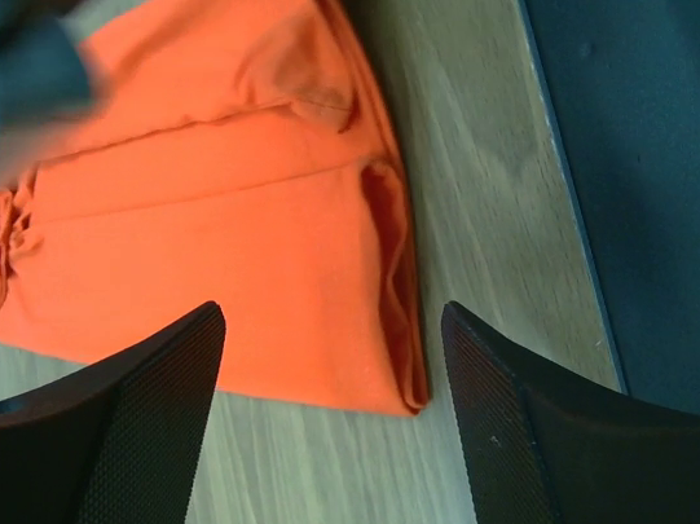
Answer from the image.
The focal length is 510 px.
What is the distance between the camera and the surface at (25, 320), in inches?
It's about 17.0 in away.
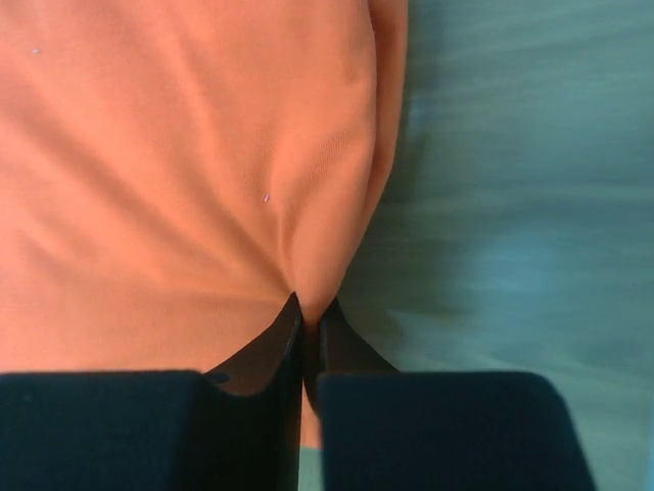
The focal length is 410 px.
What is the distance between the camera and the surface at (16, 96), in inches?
It's about 6.4 in away.
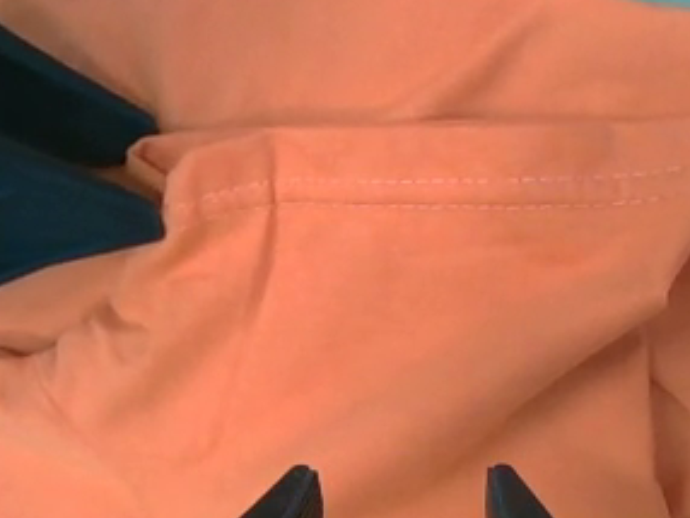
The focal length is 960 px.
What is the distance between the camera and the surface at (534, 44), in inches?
It's about 8.4 in away.
